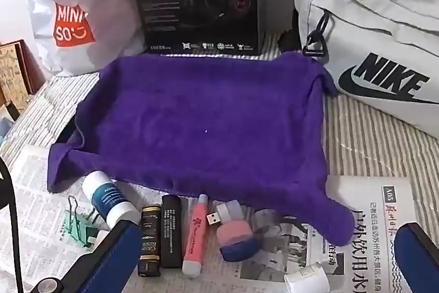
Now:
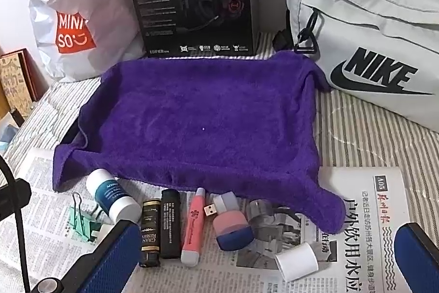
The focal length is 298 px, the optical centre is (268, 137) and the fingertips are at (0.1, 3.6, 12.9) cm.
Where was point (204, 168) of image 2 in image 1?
[207, 173]
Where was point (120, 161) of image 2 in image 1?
[118, 163]
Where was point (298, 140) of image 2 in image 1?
[305, 148]
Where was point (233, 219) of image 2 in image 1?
[238, 229]
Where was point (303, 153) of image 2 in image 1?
[310, 162]
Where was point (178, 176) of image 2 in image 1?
[180, 181]
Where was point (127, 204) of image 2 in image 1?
[126, 210]
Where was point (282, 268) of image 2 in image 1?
[289, 282]
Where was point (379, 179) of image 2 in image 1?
[387, 190]
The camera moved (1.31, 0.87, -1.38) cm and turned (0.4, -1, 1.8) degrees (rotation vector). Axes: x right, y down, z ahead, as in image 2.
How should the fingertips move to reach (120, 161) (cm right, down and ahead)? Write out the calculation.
In image 1: (118, 163)
Lens distortion: too large to triangulate
Depth by eye ≈ 31.3 cm
Right of the camera ≈ -17.1 cm
Down from the camera ≈ 2.7 cm
From the fingertips = (right, down, depth) - fingertips = (-17.1, 2.7, 31.3) - (0.1, 3.6, 12.9) = (-17.2, -0.9, 18.4) cm
Between the fingers? no
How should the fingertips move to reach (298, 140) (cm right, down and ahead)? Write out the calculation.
In image 1: (305, 148)
Lens distortion: small
Without the rotation = (305, 148) rotated by (-0.4, 1, -1.8) degrees = (311, 149)
Shift in x = 311 - 298 = 13 px
Pixels from centre = 311 - 268 = 43 px
Depth = (focal length × move right - pixels from centre × move ahead) / shift = (298 × 1.31 - 43 × (-1.38)) / 13 = (390.38 - (-59.34)) / 13 = 449.72 / 13 = 34.6 cm
Right of the camera = (x - centre x) × depth / focal length = (298 - 268) × 34.6 / 298 = 3.5 cm
Down from the camera = (y - centre y) × depth / focal length = (140 - 137) × 34.6 / 298 = 0.3 cm
From the fingertips = (right, down, depth) - fingertips = (3.5, 0.3, 34.6) - (0.1, 3.6, 12.9) = (3.4, -3.3, 21.7) cm
Between the fingers? no
